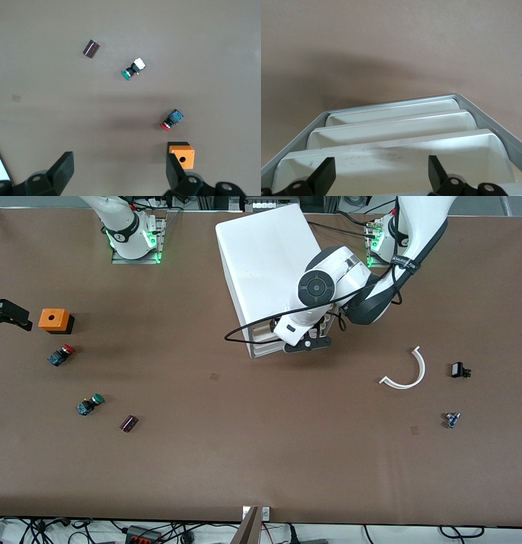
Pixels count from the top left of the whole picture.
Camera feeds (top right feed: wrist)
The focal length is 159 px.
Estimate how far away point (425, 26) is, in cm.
27.3
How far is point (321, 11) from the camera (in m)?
0.266
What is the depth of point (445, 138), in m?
0.170
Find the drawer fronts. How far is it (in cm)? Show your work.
Pixel: (381, 169)
Edges: (274, 176), (507, 154)
Size in pixels = √((507 - 274)² + (176 - 154)²) = 234 px
Physical size ≈ 25.2 cm
Distance from the camera = focal length · physical size / size in pixels = 159 · 25.2 / 234 = 17.1 cm
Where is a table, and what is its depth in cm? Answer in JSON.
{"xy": [391, 77], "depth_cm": 30.6}
